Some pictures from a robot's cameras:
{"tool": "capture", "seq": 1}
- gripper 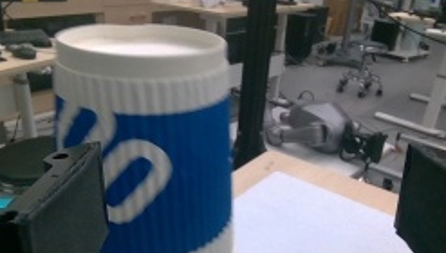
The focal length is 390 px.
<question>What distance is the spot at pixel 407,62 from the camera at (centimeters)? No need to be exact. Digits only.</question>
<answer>454</answer>
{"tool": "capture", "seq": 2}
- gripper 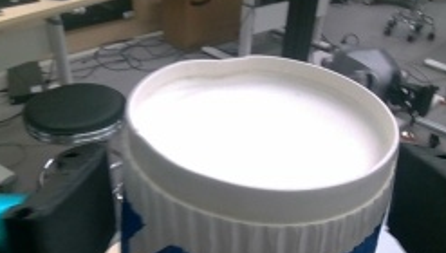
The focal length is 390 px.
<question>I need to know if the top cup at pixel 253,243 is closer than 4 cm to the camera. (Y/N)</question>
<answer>N</answer>
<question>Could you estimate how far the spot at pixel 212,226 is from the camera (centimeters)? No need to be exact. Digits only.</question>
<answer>7</answer>
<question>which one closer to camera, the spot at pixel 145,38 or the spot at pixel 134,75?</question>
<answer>spot at pixel 134,75</answer>
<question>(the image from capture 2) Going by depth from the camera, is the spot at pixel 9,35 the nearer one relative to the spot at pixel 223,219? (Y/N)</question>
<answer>N</answer>
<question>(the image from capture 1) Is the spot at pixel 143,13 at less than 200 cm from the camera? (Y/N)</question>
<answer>N</answer>
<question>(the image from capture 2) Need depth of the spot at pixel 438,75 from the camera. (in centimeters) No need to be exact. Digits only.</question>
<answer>255</answer>
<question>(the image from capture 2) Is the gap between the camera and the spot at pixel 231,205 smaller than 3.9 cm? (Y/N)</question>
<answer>N</answer>
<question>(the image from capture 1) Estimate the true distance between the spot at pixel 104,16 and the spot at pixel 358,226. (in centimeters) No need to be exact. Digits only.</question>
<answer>255</answer>
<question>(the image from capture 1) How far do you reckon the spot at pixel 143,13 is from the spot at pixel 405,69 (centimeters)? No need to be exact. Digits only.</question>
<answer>282</answer>
